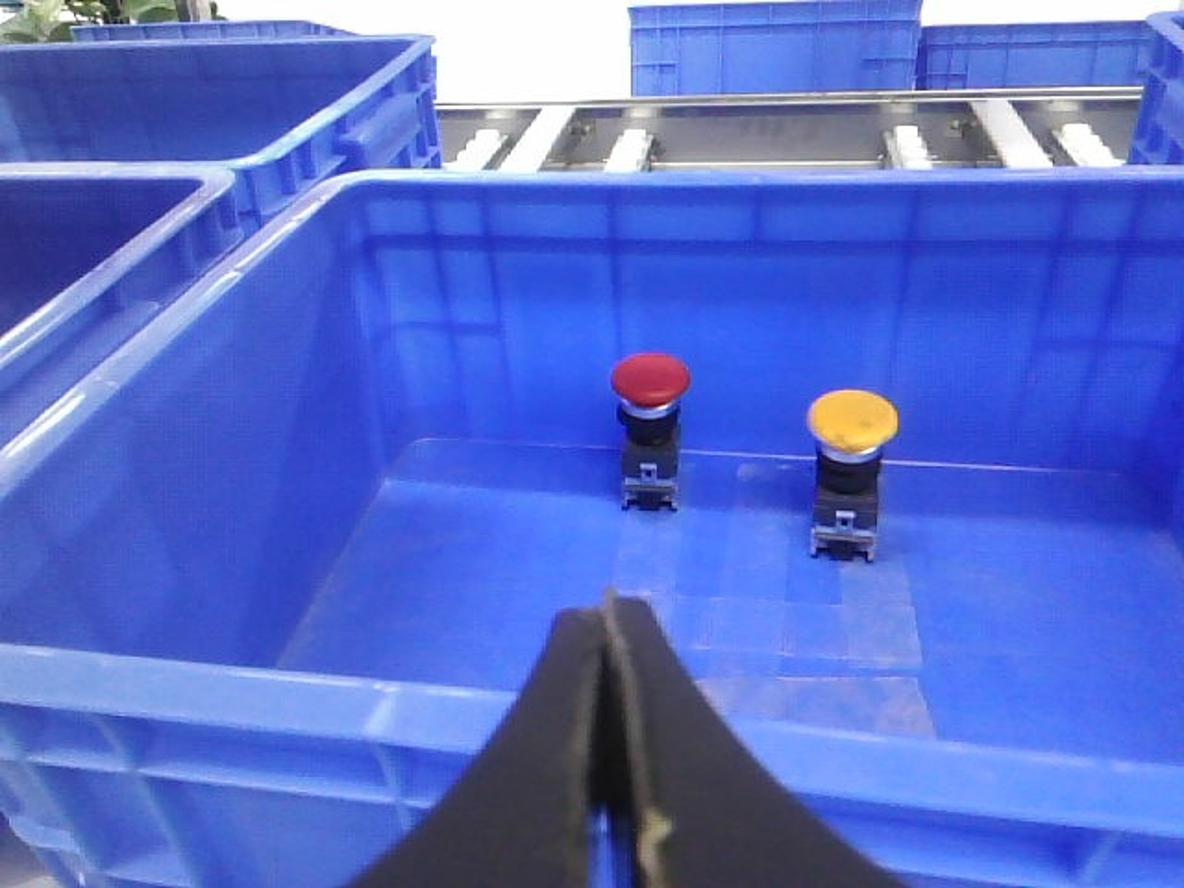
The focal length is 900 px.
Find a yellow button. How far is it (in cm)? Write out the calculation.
Pixel: (853, 420)
Edges: (807, 421), (898, 421)
Size in pixels = 898 - 807 = 91 px
Actual size ~ 3.6 cm
Distance from the camera = focal length * actual size / size in pixels = 900 * 3.6 / 91 = 35.6 cm
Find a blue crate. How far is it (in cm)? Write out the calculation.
Pixel: (803, 45)
Edges: (632, 50), (917, 43)
Size in pixels = sqrt((917 - 632)**2 + (50 - 43)**2) = 285 px
Actual size ~ 31.2 cm
Distance from the camera = focal length * actual size / size in pixels = 900 * 31.2 / 285 = 98.5 cm
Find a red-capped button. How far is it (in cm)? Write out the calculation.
Pixel: (652, 378)
Edges: (613, 381), (689, 381)
Size in pixels = 689 - 613 = 76 px
Actual size ~ 3.5 cm
Distance from the camera = focal length * actual size / size in pixels = 900 * 3.5 / 76 = 41.4 cm
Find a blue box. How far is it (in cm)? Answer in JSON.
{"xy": [302, 531], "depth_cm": 39.8}
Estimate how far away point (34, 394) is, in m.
0.303
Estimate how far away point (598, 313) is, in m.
0.441
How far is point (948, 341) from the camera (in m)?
0.418
